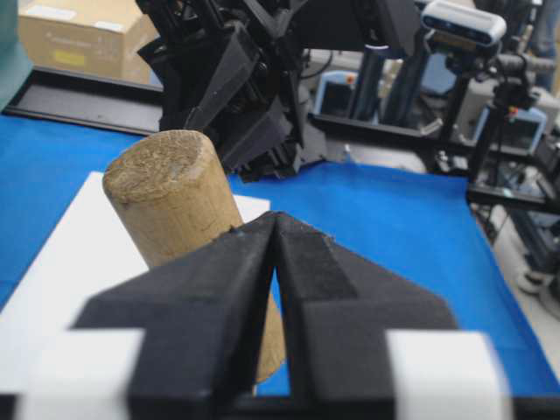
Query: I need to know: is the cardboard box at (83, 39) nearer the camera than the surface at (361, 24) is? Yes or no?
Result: No.
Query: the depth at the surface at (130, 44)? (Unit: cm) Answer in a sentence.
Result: The surface at (130, 44) is at a depth of 225.6 centimetres.
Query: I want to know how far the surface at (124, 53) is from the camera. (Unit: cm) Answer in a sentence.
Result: The depth of the surface at (124, 53) is 218.3 centimetres.
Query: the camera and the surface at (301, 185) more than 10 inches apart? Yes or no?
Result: Yes.
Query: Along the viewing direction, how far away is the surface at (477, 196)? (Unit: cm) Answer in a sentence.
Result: The z-distance from the camera to the surface at (477, 196) is 78.6 centimetres.
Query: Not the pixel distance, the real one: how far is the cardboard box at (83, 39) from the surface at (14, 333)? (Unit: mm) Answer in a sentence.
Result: Measured point to point, the cardboard box at (83, 39) and the surface at (14, 333) are 2247 millimetres apart.
